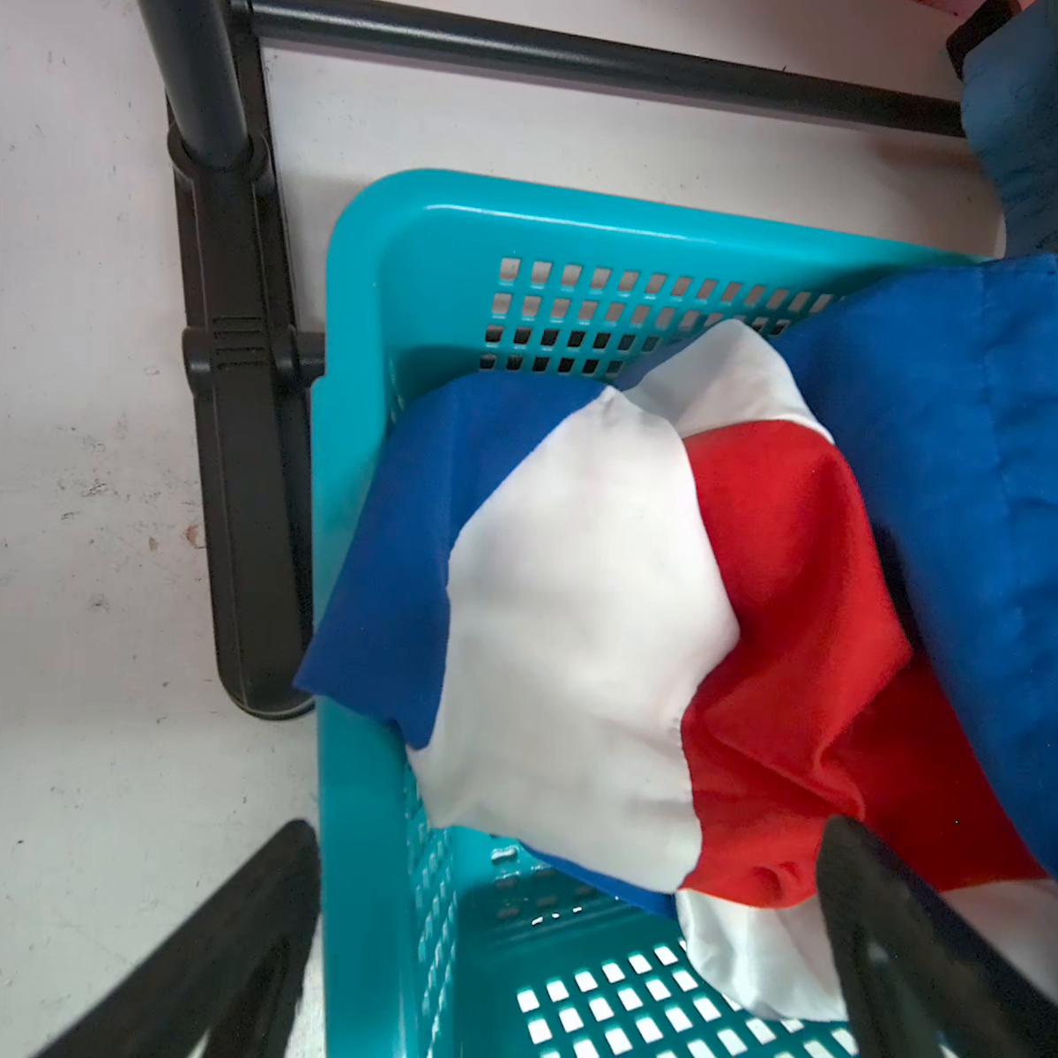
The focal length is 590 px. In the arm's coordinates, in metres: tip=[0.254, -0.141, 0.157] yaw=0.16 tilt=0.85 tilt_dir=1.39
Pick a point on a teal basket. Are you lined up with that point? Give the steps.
Teal basket: pixel (480, 957)
Spot straight below the gripper: (495, 816)
Error right in the image ~ 0.019 m (measured parallel to the ground, though from here the point appears left of the landing spot)
Error up in the image ~ -0.054 m
Image right, in the arm's axes = (cos(yaw), sin(yaw)) = (cos(0.16), sin(0.16)) = (0.987, 0.159)
Image up, in the arm's axes = (-sin(yaw), cos(yaw)) = (-0.159, 0.987)
Move = error right * image right + error up * image up = 0.019 * (0.987, 0.159) + (-0.054) * (-0.159, 0.987) = (0.027, -0.050) m
Target = tip + move = (0.254, -0.141) + (0.027, -0.050) = (0.281, -0.191) m
Length of the move = sqrt(0.027**2 + (-0.050)**2) = 0.057 m
Lined up (within 0.02 m)? 0.057 >= 0.02, so no
